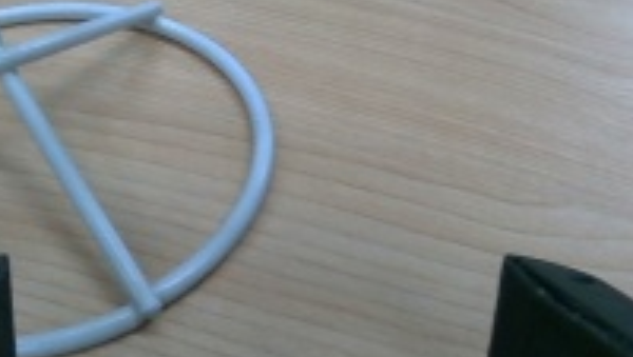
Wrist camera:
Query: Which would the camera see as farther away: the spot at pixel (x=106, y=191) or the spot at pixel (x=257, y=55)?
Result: The spot at pixel (x=257, y=55).
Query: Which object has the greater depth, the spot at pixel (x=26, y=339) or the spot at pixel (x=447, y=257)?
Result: The spot at pixel (x=447, y=257).
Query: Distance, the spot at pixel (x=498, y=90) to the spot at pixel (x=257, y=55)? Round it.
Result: 0.07 m.
